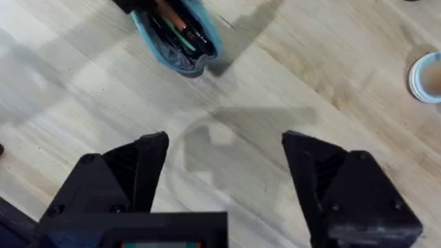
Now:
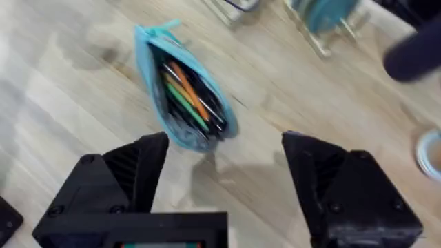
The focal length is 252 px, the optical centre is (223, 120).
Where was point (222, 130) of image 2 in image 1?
[208, 52]
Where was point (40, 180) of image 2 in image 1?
[16, 111]
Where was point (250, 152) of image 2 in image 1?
[239, 78]
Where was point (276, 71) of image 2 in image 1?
out of view
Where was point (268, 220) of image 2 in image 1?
[256, 145]
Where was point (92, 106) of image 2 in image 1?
[62, 28]
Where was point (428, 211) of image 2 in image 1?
[412, 133]
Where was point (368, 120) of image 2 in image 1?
[364, 42]
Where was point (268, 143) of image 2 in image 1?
[257, 68]
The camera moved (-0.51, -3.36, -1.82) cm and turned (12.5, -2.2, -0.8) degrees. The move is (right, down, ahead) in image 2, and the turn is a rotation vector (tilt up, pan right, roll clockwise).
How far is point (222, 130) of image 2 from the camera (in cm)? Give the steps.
Match in image 1: (208, 52)
Lens distortion: small
Without the rotation = (208, 52) rotated by (-12.5, 2.2, 0.8) degrees = (219, 108)
Disparity in y = 108 - 130 = -22 px
Pixels from centre = 108 - 120 = -12 px
Depth = (focal length · move down - pixels from centre · move ahead) / disparity = (252 · (-3.36) - (-12) · (-1.82)) / (-22) = (-846.72 - 21.84) / (-22) = -868.56 / (-22) = 39.5 cm
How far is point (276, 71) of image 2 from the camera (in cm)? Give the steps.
Match in image 1: out of view, so can't triangulate
Depth ≈ 45.9 cm
